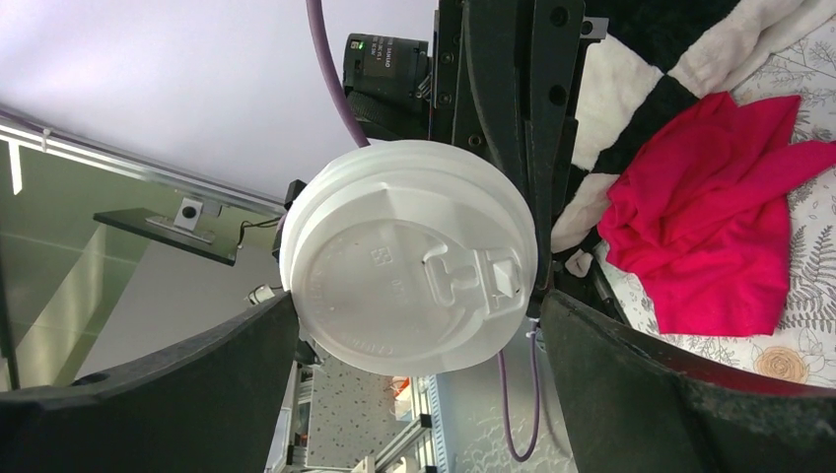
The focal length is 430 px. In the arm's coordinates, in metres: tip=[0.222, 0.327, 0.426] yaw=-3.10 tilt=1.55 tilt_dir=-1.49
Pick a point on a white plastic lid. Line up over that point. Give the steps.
White plastic lid: pixel (407, 256)
Spot straight below the gripper: (419, 293)
Error right in the image: about 0.020 m (measured in the arm's xy plane; from this camera angle, the point appears left of the landing spot)
Error up in the image: about -0.001 m
Image right, in the arm's axes = (cos(yaw), sin(yaw)) = (cos(-3.10), sin(-3.10)) = (-0.999, -0.042)
Image up, in the arm's axes = (-sin(yaw), cos(yaw)) = (0.042, -0.999)
Move = error right * image right + error up * image up = 0.020 * (-0.999, -0.042) + (-0.001) * (0.042, -0.999) = (-0.020, 0.000) m
New position = tip + move = (0.222, 0.327) + (-0.020, 0.000) = (0.202, 0.327) m
Distance to move = sqrt((-0.020)^2 + 0.000^2) = 0.02000 m
Already lined up (within 0.02 m)? 0.02000 >= 0.02, so no
